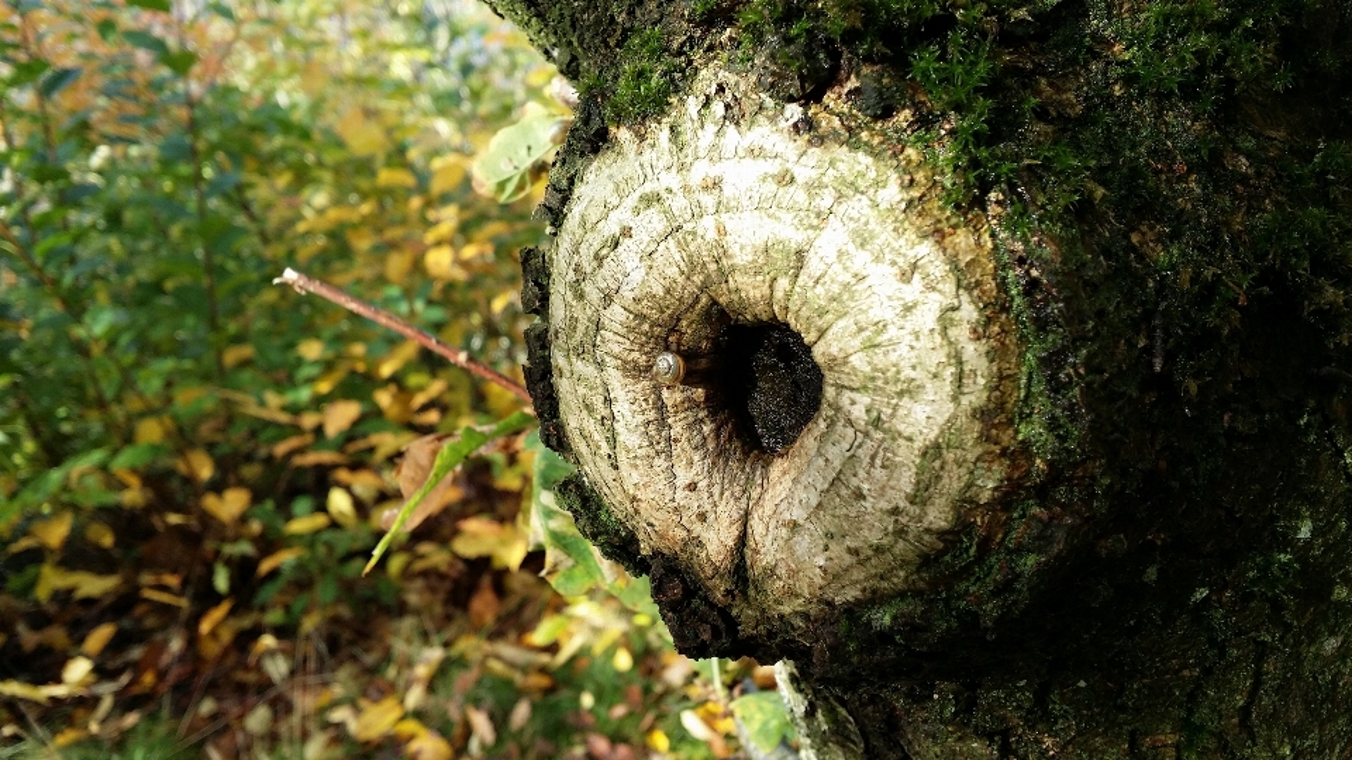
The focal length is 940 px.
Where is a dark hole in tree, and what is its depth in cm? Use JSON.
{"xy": [768, 383], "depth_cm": 20.5}
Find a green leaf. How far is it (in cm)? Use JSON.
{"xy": [445, 467], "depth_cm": 26.2}
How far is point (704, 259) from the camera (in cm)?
18.1
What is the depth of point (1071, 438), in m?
0.160
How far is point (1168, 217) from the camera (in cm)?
16.9
